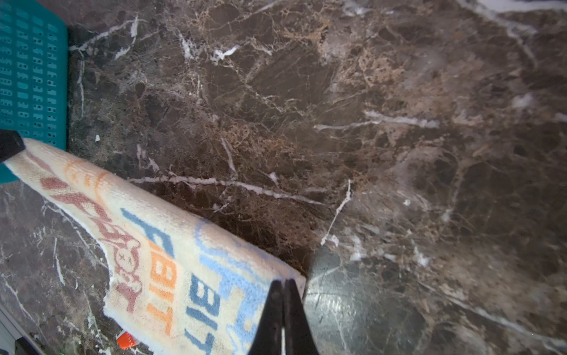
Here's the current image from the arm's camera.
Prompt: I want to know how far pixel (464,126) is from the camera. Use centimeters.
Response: Maybe 12.6 cm.

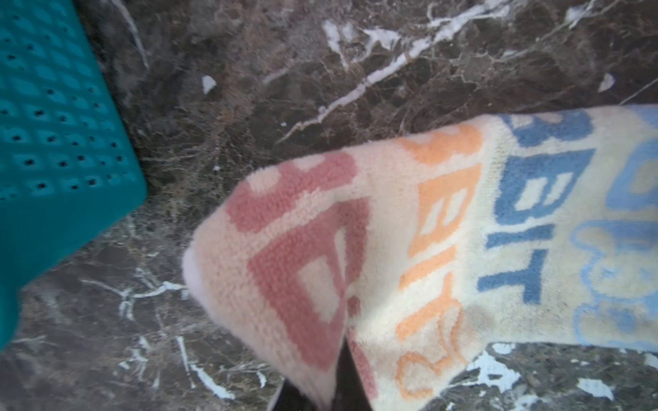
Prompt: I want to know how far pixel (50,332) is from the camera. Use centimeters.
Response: Maybe 23.0 cm.

